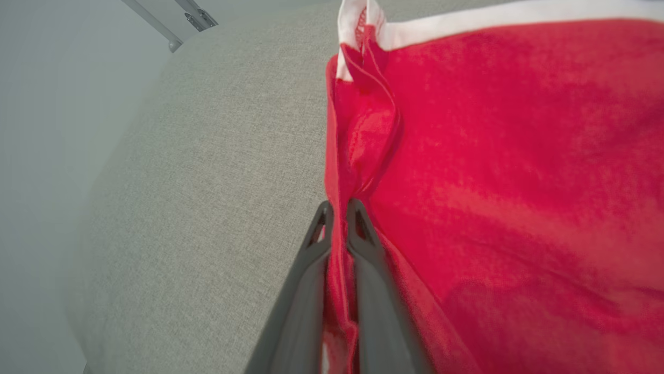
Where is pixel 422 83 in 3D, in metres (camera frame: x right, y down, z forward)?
(0.058, -0.066, 0.167)

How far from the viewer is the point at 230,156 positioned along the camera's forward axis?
0.241 metres

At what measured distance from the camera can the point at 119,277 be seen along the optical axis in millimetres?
266

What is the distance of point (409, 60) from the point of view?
0.177m

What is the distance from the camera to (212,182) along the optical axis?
0.241 m

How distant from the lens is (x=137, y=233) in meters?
0.273

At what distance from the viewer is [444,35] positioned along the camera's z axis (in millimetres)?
175

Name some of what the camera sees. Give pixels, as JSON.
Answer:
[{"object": "red garment", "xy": [502, 187]}]

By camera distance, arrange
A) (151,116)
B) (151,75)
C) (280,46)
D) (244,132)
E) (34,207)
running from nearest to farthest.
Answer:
1. (244,132)
2. (280,46)
3. (151,116)
4. (34,207)
5. (151,75)

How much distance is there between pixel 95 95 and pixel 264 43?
636mm

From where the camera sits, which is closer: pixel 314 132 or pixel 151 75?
pixel 314 132

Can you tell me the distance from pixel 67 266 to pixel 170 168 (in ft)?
0.756

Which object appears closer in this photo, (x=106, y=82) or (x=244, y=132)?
(x=244, y=132)

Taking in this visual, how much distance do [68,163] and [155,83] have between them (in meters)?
0.433

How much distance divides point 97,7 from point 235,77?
665 millimetres

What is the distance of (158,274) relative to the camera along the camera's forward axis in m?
0.235

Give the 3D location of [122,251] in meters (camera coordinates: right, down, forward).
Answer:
(-0.225, 0.069, 0.276)

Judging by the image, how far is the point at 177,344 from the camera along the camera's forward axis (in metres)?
0.199
